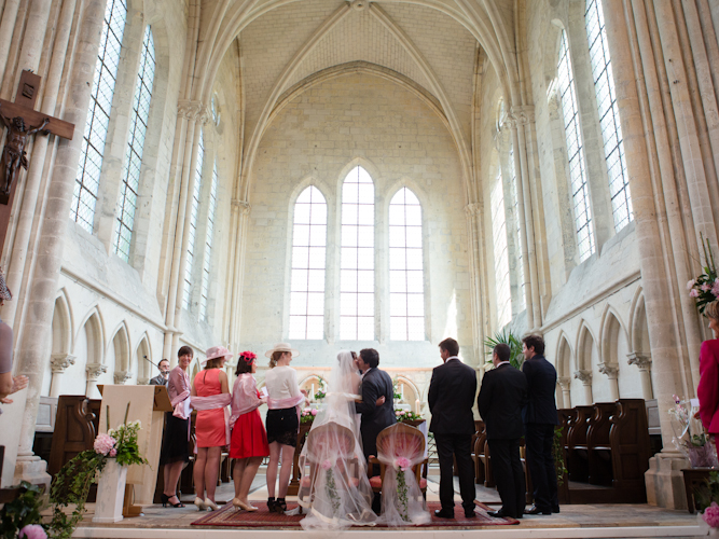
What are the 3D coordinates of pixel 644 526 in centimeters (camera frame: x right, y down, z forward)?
(209, 189, 419)

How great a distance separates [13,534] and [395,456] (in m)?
2.72

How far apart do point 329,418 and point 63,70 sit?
512 cm

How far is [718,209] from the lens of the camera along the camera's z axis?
5886mm

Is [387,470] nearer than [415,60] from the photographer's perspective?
Yes

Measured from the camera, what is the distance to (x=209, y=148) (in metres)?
14.8

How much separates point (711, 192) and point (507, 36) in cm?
874

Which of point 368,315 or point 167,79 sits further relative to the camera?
point 368,315

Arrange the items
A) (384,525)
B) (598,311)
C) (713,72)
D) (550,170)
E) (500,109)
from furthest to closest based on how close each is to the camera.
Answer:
(500,109)
(550,170)
(598,311)
(713,72)
(384,525)

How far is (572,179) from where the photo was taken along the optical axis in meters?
11.1

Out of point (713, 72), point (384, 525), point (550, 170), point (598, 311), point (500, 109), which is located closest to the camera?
point (384, 525)

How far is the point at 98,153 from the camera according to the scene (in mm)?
9696

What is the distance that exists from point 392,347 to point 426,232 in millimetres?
3691

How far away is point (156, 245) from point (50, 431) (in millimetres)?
5119

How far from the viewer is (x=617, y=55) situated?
722 centimetres

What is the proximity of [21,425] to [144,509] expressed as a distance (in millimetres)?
1519

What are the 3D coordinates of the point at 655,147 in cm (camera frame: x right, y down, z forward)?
(346, -143, 665)

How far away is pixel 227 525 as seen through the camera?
427cm

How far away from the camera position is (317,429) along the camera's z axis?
186 inches

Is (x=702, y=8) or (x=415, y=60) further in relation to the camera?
(x=415, y=60)

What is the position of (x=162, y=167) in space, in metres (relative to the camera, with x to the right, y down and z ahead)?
(-4.01, -2.07, 11.75)

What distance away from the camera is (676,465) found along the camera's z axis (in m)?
5.88

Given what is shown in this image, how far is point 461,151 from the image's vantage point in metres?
17.4
